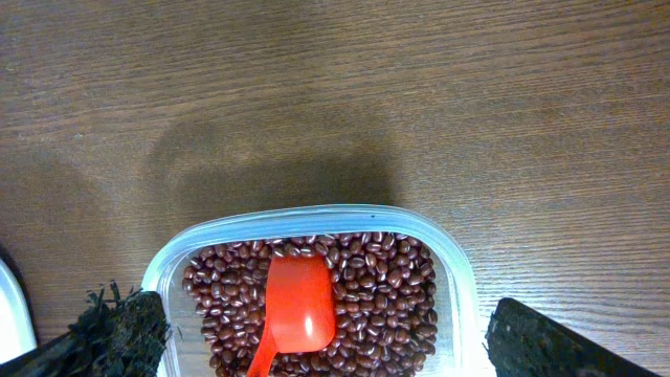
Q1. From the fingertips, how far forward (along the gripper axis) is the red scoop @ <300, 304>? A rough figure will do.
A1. 0.06 m.

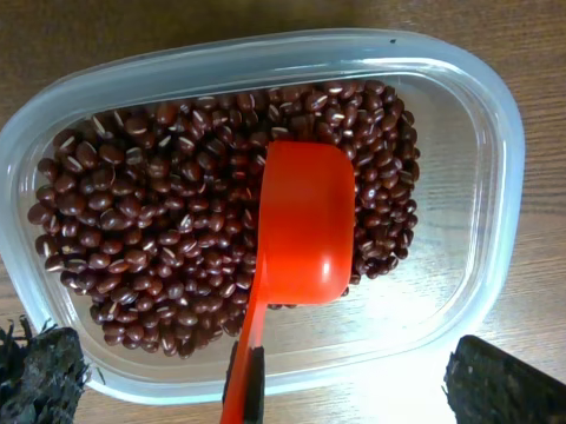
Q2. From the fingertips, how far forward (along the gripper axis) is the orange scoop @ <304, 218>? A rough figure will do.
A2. 0.04 m.

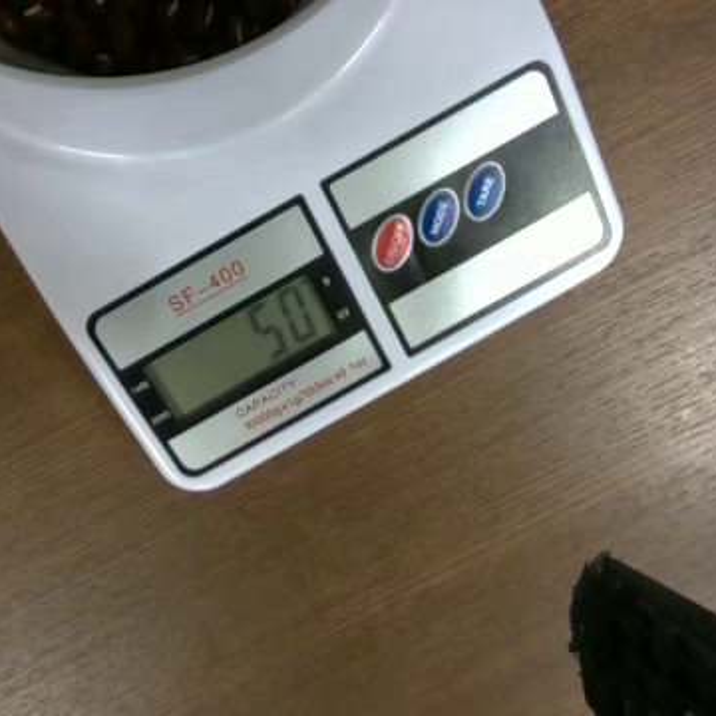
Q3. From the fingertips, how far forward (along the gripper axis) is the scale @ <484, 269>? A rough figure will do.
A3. 0.11 m.

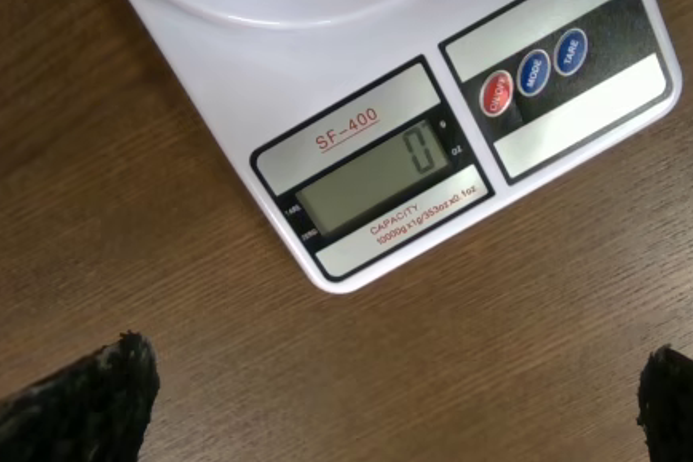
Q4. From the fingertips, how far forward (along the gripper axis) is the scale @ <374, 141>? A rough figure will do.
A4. 0.10 m.

